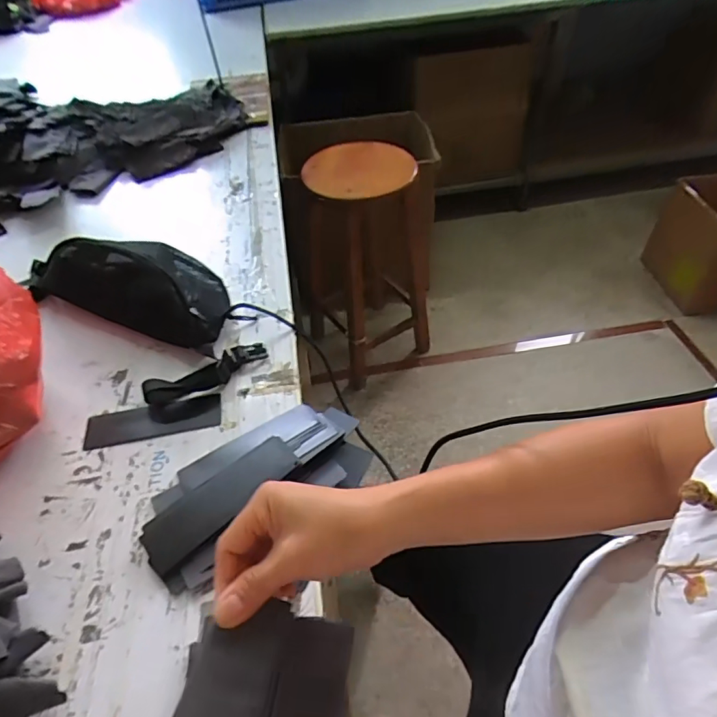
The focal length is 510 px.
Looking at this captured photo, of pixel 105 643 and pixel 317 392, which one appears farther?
pixel 317 392

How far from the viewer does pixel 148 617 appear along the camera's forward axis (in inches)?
16.87

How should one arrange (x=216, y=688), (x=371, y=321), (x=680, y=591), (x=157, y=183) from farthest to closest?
(x=371, y=321)
(x=157, y=183)
(x=216, y=688)
(x=680, y=591)

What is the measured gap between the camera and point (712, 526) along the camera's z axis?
0.244 metres

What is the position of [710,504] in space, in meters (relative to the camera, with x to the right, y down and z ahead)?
(0.173, 0.072, 0.248)

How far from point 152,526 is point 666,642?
41.1cm

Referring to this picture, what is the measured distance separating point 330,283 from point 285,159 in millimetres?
472

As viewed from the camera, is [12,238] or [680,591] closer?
[680,591]

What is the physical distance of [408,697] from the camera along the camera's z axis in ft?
3.353

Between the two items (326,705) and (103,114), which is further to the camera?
(103,114)

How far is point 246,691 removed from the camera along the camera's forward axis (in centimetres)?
30.7

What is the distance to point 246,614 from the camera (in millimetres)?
319

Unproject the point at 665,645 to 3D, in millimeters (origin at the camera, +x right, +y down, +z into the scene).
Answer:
(148, 139, 245)

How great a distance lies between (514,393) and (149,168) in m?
1.219

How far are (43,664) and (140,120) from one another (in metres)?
0.876

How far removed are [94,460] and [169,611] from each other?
0.191 m

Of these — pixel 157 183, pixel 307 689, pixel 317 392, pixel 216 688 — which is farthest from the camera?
pixel 317 392

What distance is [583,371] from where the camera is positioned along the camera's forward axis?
5.346ft

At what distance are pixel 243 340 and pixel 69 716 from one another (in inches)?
15.64

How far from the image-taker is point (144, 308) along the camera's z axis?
635 millimetres

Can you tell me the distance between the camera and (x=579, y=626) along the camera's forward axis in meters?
0.354

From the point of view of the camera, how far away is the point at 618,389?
5.352ft

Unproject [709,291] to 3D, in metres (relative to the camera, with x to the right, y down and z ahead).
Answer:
(1.222, -0.232, 1.761)
